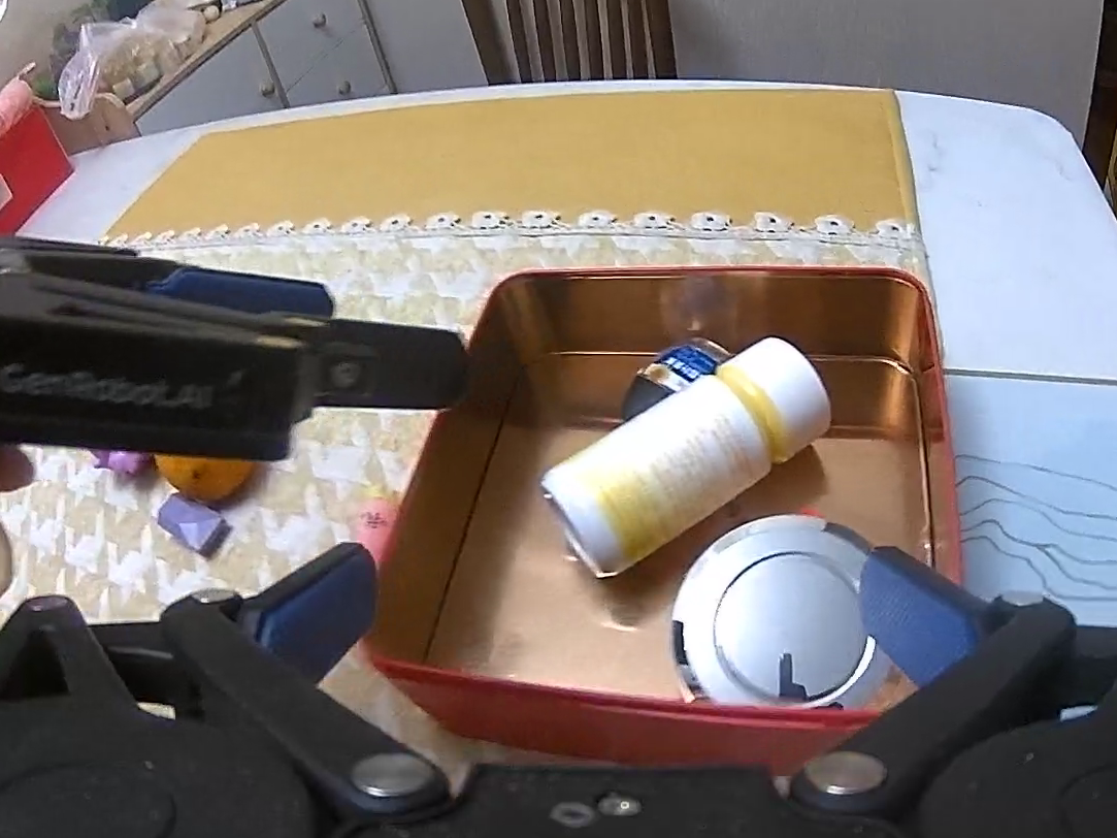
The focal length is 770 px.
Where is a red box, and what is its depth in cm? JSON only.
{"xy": [9, 165], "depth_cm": 66.8}
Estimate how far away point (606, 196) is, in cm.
47.3
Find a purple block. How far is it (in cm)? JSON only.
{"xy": [193, 524], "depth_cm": 32.8}
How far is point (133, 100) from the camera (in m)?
0.816
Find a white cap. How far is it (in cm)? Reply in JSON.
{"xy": [771, 365], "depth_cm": 28.4}
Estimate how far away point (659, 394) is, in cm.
32.4
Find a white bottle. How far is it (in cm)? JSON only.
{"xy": [697, 450], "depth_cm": 26.8}
